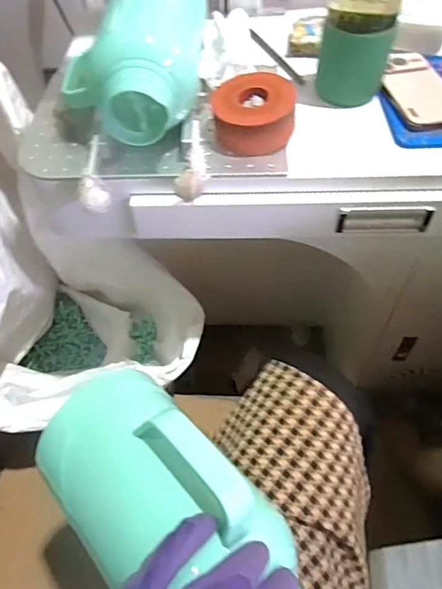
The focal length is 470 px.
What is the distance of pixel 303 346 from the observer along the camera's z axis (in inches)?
46.41

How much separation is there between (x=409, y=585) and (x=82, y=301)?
857 mm

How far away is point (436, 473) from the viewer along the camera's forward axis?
32.43 inches

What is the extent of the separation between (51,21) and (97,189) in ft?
3.565

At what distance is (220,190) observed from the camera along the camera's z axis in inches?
21.33

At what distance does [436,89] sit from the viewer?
1.985ft

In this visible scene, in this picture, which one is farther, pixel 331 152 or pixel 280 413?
pixel 331 152

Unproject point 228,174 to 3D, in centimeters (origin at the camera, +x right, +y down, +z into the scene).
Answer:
(0.8, -14.0, 53.9)

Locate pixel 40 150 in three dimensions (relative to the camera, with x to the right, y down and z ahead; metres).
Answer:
(-0.234, -0.186, 0.580)

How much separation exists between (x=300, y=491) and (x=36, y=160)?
0.475 metres

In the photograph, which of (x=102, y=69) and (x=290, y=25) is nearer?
(x=102, y=69)

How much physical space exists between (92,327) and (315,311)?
21.27 inches

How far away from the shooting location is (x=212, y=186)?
537mm

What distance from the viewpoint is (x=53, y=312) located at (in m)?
1.138

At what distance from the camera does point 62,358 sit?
3.561 ft

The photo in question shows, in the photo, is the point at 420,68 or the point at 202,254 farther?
the point at 202,254

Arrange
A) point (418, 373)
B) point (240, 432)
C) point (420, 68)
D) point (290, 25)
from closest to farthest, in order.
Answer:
point (240, 432)
point (420, 68)
point (290, 25)
point (418, 373)

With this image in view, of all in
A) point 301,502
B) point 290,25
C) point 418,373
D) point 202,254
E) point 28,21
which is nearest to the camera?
point 301,502

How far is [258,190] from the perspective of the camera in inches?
21.97

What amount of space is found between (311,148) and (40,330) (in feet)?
2.565

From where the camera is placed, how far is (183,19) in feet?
1.762

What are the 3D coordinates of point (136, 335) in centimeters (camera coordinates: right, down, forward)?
(-18.7, 9.0, 102.7)

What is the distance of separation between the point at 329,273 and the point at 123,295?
0.480 metres
